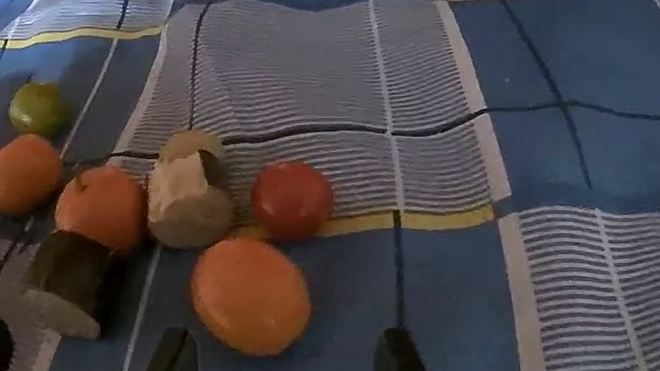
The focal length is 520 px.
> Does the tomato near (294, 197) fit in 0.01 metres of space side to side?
No
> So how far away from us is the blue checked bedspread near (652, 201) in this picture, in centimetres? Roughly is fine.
That's 17 centimetres.
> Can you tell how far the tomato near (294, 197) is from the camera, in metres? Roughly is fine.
I'd say 0.18 metres.
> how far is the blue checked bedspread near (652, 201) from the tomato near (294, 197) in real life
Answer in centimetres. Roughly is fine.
Roughly 14 centimetres in a straight line.
